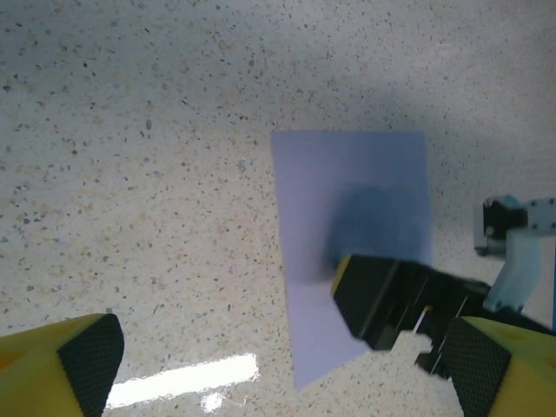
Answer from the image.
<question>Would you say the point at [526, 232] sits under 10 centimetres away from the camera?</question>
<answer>Nope</answer>
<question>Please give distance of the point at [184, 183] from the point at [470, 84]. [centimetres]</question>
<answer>38.2 centimetres</answer>
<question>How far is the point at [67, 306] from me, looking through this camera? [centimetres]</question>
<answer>17.0 centimetres</answer>
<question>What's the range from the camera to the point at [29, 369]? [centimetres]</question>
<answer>6.2 centimetres</answer>
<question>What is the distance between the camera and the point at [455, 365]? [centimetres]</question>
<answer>8.7 centimetres</answer>
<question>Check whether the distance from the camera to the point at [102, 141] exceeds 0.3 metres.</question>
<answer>Nope</answer>
